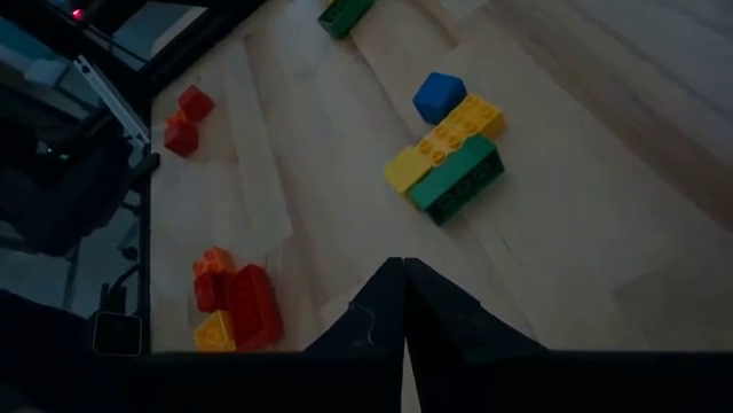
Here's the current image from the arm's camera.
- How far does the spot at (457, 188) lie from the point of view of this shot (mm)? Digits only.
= 256
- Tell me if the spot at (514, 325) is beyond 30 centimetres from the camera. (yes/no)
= No
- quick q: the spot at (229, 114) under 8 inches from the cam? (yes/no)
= No
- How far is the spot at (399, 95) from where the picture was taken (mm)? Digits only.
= 351
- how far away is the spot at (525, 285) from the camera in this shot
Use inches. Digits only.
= 9.1
